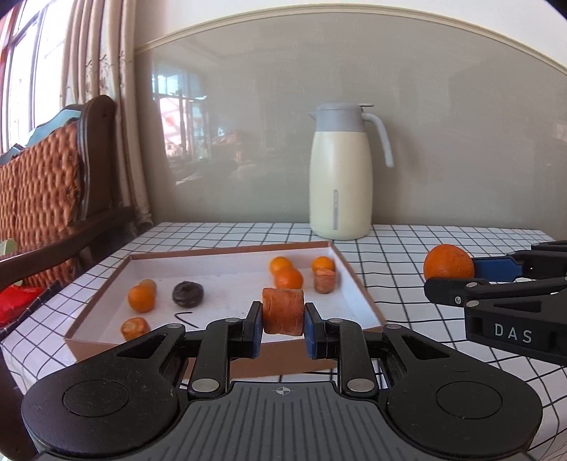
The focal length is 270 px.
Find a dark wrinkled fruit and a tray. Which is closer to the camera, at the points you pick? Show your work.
Dark wrinkled fruit: pixel (187, 293), depth ≈ 33.0 cm
Tray: pixel (233, 277), depth ≈ 40.7 cm
Comparison: 33.0 < 40.7
Closer to the camera: dark wrinkled fruit
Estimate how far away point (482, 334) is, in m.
0.10
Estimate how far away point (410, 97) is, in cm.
52.0
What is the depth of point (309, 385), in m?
0.06
